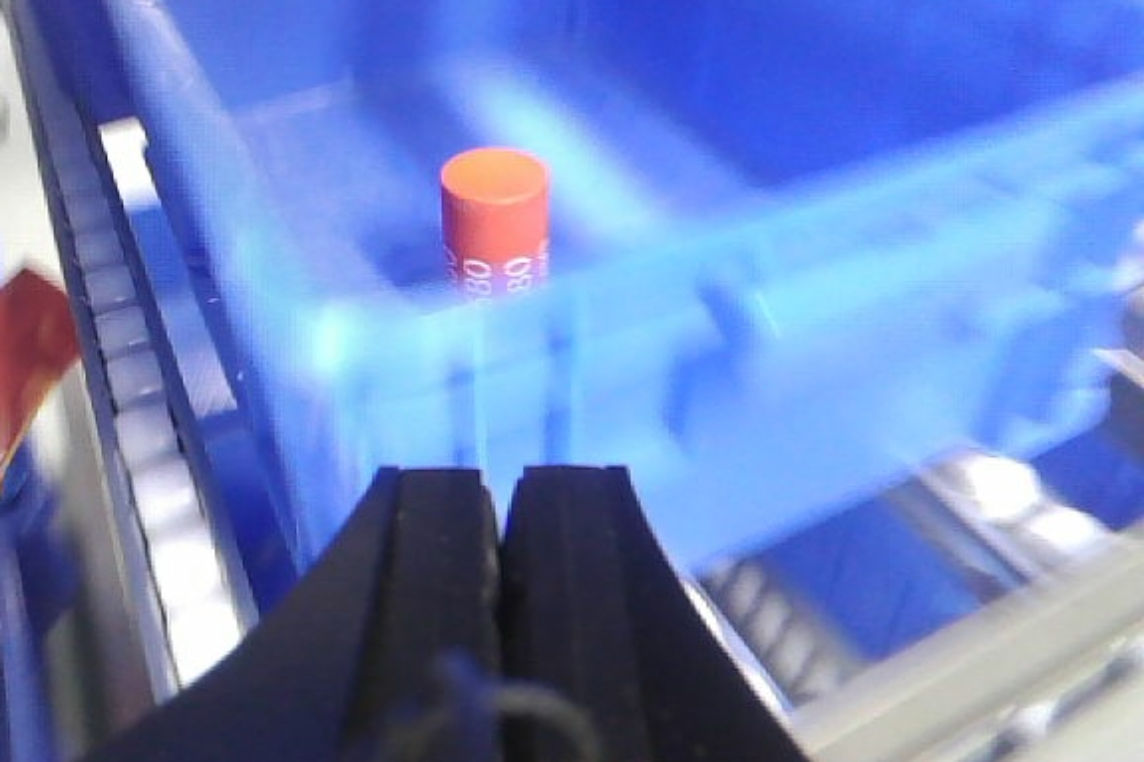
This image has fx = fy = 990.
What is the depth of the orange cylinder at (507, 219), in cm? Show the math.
True span ≈ 4.4 cm
Endpoints: (442, 219), (550, 219)
Apparent span = 550 - 442 = 108 px
Distance from the camera = focal length × true span / apparent span = 990 × 4.4 / 108 = 40.3 cm
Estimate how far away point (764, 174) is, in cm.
52.3
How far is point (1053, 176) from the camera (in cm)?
28.2
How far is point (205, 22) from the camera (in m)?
0.55
